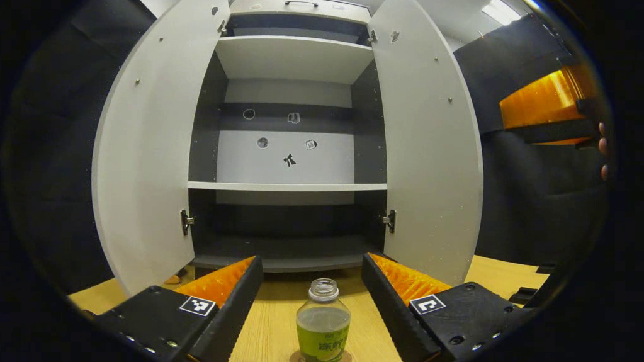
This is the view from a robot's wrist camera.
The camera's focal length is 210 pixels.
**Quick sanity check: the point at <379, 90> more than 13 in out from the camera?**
yes

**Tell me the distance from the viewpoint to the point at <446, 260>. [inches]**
~10.3 in

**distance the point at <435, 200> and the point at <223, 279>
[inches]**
~12.7 in

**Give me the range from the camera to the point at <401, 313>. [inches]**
~2.7 in

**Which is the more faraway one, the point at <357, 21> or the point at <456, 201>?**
the point at <357, 21>

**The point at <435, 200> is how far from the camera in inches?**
~11.9 in

